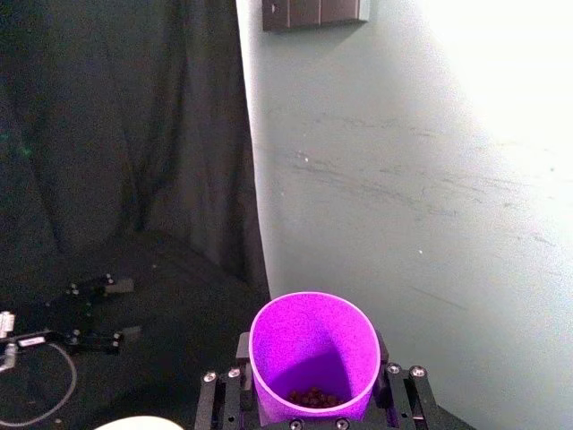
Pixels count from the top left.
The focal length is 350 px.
1. Compute the depth of the cup in camera coordinates. A rough figure will do. Tell me briefly.
From the lens, the cup is about 164 mm away.
2. Give the pixel coordinates of a dark curtain.
(117,134)
3. Looking at this photo, what's the depth of the surface at (385,297)? A rough figure will do. Answer in a sentence.
Relative to the camera, the surface at (385,297) sits at a depth of 813 mm.
4. For the log: distance between the surface at (286,293) and the surface at (253,77)? A rough figure will do. Answer in a sentence.
The straight-line distance between the surface at (286,293) and the surface at (253,77) is 628 mm.
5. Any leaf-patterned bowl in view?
nope
